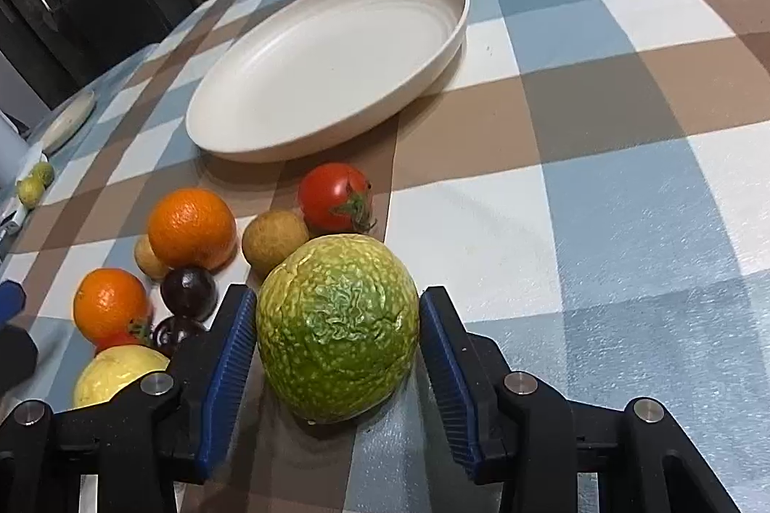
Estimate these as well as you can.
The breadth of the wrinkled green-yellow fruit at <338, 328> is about four centimetres.
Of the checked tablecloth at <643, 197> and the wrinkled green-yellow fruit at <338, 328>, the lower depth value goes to the wrinkled green-yellow fruit.
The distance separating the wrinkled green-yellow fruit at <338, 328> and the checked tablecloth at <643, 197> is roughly twelve centimetres.
